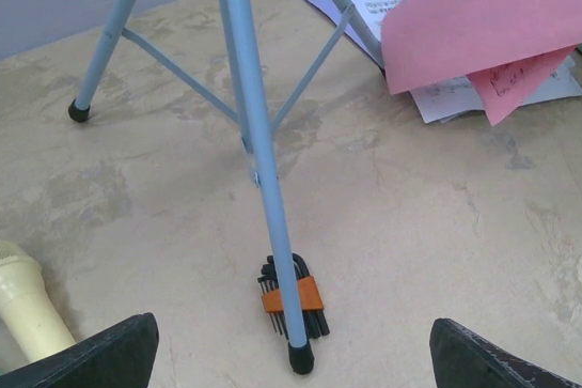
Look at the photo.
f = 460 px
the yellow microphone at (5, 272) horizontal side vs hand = Left
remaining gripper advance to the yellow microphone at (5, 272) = 14.7cm
